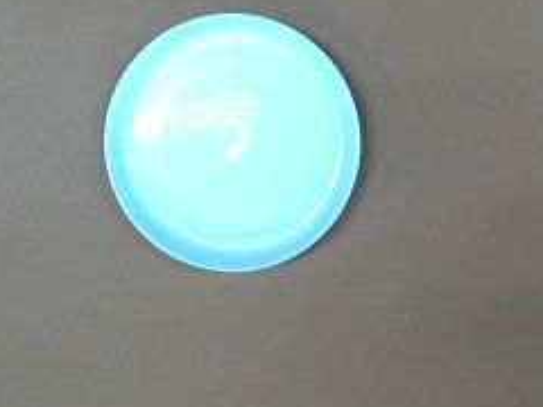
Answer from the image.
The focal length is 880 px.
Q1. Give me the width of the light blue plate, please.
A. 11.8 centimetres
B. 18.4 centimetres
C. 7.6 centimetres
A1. B

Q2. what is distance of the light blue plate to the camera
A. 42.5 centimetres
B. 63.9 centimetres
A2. B

